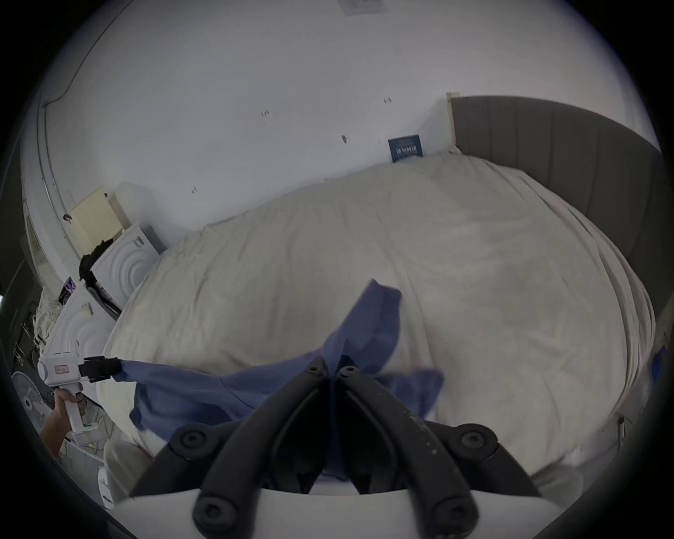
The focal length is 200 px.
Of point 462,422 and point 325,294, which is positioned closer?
point 462,422

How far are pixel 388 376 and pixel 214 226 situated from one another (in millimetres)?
1170

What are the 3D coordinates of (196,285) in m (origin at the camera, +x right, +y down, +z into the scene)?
(-0.443, 0.049, 0.528)

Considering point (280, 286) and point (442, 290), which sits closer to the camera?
point (442, 290)

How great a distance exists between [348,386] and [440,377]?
0.615 feet

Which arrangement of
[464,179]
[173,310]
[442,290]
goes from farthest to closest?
[464,179]
[173,310]
[442,290]

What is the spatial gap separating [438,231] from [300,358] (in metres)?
0.355

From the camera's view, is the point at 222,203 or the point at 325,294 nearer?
the point at 325,294

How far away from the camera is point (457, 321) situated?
0.240 m

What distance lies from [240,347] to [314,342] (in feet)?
0.480

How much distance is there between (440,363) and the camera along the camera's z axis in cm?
21.1

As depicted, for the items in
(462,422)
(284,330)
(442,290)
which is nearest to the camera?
(462,422)

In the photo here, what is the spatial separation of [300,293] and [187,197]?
49.00 inches

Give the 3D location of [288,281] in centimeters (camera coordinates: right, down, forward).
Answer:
(-10.3, 2.4, 41.1)

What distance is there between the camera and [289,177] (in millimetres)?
1005

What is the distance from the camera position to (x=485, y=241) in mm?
316

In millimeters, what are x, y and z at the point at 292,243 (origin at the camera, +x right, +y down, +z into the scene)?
(-121, -72, 523)

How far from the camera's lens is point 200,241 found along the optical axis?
2.856 feet

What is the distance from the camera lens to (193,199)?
40.85 inches

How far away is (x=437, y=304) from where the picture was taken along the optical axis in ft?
0.889

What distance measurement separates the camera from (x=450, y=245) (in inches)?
13.47

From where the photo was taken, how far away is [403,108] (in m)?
0.754

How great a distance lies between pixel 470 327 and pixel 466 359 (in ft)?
0.156
